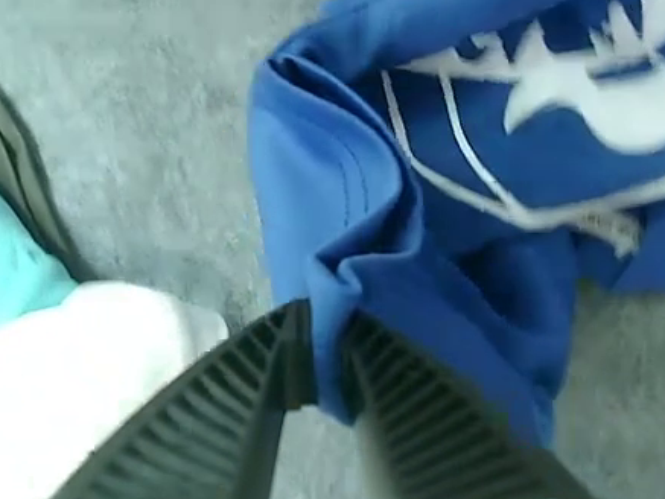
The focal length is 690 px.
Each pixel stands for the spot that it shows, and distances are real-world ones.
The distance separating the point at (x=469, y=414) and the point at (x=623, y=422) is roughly 18.4 centimeters.
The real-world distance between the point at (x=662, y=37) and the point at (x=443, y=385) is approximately 17.1 centimeters.
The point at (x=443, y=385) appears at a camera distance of 10.7 centimeters.
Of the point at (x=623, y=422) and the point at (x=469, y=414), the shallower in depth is the point at (x=469, y=414).
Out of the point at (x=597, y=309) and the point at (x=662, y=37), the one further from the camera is the point at (x=597, y=309).
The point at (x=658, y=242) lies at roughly 23.8 centimeters from the camera.
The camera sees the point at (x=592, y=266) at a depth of 24.9 centimeters.
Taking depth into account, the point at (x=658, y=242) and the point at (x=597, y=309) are 3.6 centimeters apart.
